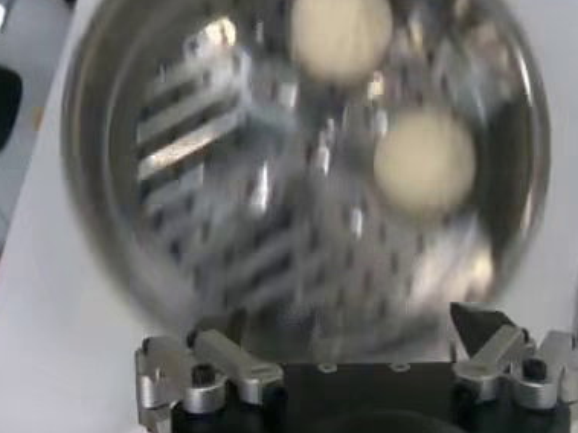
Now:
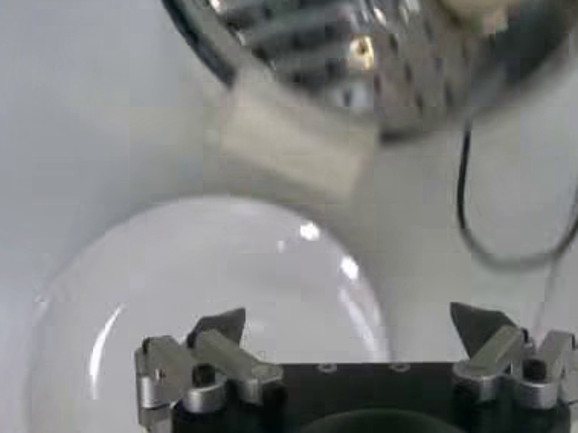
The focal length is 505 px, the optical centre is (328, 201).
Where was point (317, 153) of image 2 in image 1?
hidden
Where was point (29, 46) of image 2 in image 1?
[40, 267]
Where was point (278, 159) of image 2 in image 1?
hidden
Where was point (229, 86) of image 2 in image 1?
hidden
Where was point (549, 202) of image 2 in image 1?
[549, 317]
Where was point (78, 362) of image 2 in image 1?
out of view
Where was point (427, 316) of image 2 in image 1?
out of view
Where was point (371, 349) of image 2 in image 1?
out of view
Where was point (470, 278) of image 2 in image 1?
hidden
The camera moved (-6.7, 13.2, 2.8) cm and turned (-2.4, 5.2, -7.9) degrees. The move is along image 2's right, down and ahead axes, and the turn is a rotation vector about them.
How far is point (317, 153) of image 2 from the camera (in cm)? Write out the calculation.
In image 1: hidden, so can't triangulate
Depth ≈ 28.0 cm
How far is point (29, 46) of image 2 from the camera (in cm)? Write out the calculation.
In image 1: (40, 267)
Lens distortion: small
With the camera's turn undone = (40, 267) rotated by (2.4, -5.2, 7.9) degrees = (-28, 203)
Shift in y = 203 − 46 = 157 px
Pixels from centre = 203 − 201 = 2 px
Depth = (focal length × move down − pixels from centre × move ahead) / shift = (505 × 13.2 − 2 × 2.8) / 157 = (6666 − 5.6) / 157 = 6660.4 / 157 = 42.4 cm
